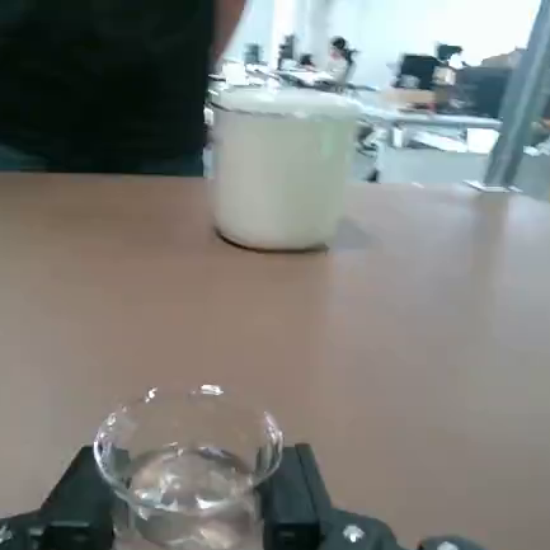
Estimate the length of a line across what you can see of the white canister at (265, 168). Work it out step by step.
Actual span ≈ 12.3 cm
Edges: (215, 167), (349, 171)
Span in pixels = √((349 − 215)² + (171 − 167)²) = 134 px
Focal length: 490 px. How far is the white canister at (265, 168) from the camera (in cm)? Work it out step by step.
Depth = focal length × actual span / span in pixels = 490 × 12.3 / 134 = 45.0 cm
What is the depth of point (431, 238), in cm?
54.5
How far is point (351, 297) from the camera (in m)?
0.390
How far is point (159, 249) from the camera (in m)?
0.455
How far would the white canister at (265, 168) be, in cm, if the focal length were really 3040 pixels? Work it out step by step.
Depth = focal length × actual span / span in pixels = 3040 × 12.3 / 134 = 279.0 cm
